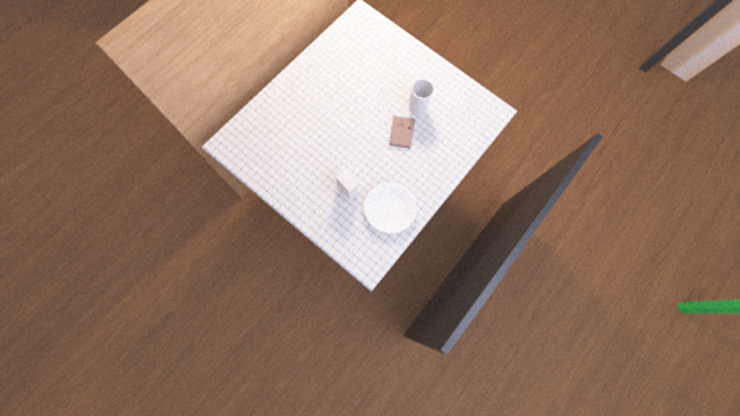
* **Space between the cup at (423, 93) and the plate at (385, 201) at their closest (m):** 0.27 m
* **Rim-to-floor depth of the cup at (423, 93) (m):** 0.11 m
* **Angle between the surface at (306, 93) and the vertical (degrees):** 90°
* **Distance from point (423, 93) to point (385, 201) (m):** 0.40 m
